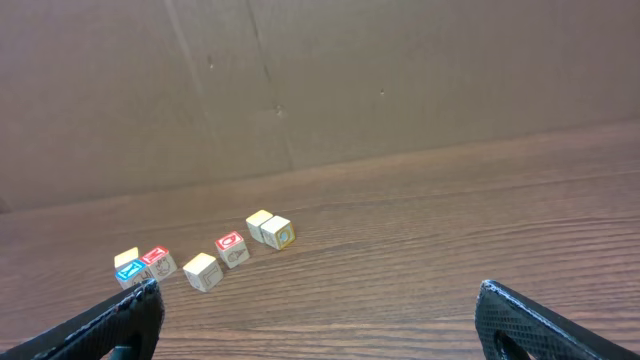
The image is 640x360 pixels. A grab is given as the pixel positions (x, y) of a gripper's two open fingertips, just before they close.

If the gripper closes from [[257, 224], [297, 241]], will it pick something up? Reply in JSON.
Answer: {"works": true}

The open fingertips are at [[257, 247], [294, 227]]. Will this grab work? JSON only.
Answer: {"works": true}

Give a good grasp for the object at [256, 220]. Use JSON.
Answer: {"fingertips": [[264, 250], [296, 228]]}

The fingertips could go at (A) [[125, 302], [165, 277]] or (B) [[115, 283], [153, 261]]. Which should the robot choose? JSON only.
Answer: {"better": "B", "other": "slips"}

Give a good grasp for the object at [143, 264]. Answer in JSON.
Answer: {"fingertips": [[115, 288], [174, 254]]}

